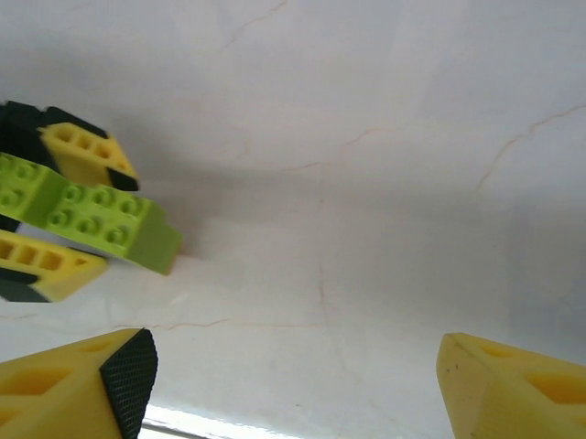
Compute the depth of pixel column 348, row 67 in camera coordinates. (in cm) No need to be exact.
34 cm
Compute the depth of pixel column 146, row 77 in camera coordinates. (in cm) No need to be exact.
35 cm
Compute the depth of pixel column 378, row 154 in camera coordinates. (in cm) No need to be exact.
31 cm
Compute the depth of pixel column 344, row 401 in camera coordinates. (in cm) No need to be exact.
26 cm
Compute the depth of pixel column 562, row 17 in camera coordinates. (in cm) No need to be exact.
33 cm
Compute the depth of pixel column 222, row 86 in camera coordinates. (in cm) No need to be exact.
34 cm
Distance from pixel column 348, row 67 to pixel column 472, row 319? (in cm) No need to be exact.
24 cm
